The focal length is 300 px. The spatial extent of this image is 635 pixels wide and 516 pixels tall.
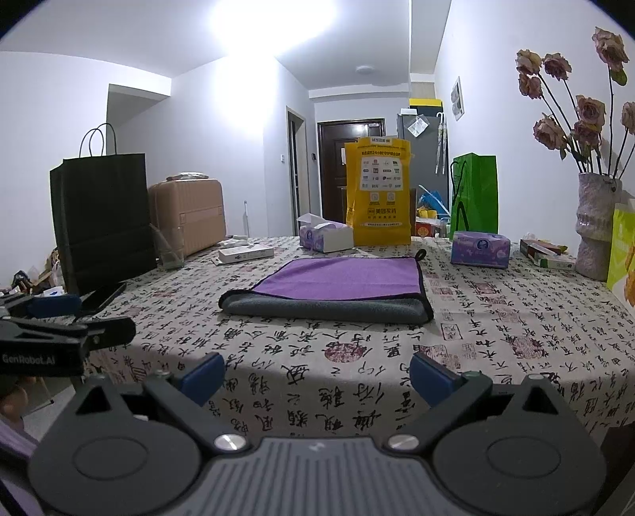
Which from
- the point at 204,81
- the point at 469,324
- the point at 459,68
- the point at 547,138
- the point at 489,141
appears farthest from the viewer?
the point at 204,81

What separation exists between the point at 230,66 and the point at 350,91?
7.259ft

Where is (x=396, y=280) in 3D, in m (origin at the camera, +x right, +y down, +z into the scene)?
(0.135, -0.010, 0.506)

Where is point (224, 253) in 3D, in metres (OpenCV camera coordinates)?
(-0.244, -0.084, 0.727)

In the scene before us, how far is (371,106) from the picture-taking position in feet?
14.140

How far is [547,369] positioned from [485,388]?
24.0 centimetres

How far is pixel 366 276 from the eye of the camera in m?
0.535

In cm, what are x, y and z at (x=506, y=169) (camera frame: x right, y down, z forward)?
(99.3, -62.0, 124.8)

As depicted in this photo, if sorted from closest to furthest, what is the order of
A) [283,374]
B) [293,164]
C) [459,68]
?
[283,374], [459,68], [293,164]

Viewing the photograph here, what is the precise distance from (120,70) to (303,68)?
8.085 ft

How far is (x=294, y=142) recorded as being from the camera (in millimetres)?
4074

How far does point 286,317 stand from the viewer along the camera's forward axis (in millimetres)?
394

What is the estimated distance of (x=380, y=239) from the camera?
82.0 cm

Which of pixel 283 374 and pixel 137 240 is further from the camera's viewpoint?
pixel 137 240

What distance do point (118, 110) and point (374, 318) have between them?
4.800m

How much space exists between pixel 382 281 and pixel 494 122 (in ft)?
4.971

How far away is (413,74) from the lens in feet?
10.198

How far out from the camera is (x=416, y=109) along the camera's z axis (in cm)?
284.5

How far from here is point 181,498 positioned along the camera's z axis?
1.45 inches

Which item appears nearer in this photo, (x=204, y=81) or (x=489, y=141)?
(x=489, y=141)

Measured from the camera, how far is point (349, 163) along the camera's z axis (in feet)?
2.677

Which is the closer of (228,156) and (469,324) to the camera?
(469,324)

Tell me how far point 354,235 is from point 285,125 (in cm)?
336.0
